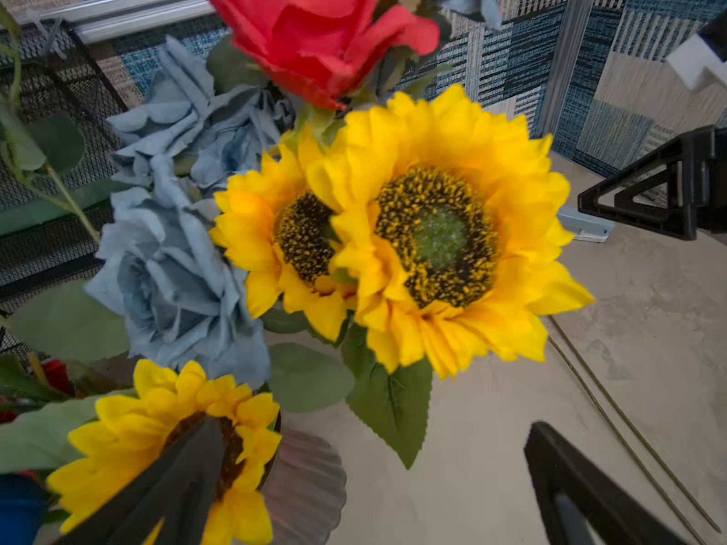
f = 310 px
To come in line with the gripper, should the red rose at (316, 44) be moved right or left in this photo? -> Right
Is the gripper to the right or left of the gripped sunflower at (271, 230) in the image? -> Right
Which vertical direction in the image takes the gripper away from the gripped sunflower at (271, 230), down or up? -> Down
If the robot picked up the gripped sunflower at (271, 230), which way would it have to carry it in the image to reach the red rose at (316, 44), down or up? -> Up
would the gripper's fingertips end up short of the gripped sunflower at (271, 230) after going 4.2 centimeters forward? -> Yes
